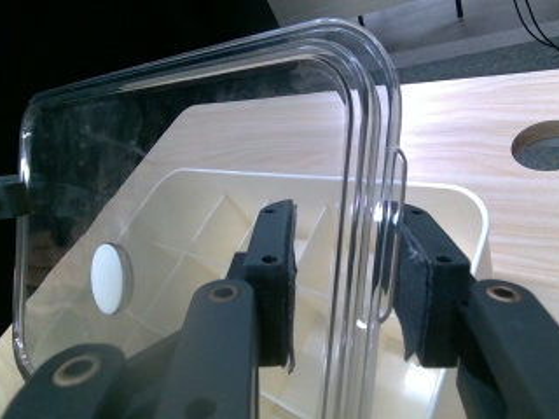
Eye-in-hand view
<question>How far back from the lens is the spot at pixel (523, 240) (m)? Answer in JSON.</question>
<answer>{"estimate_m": 0.228}</answer>
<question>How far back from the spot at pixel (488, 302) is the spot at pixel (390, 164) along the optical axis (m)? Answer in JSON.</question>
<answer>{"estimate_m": 0.030}</answer>
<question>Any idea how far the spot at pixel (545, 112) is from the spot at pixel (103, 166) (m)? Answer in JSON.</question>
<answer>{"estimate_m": 0.321}</answer>
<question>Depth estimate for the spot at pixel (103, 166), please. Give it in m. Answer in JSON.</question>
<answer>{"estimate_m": 0.257}</answer>
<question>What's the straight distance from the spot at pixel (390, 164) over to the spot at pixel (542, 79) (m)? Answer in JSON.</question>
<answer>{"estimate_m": 0.287}</answer>
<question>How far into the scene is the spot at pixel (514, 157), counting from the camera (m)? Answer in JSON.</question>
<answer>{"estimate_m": 0.267}</answer>
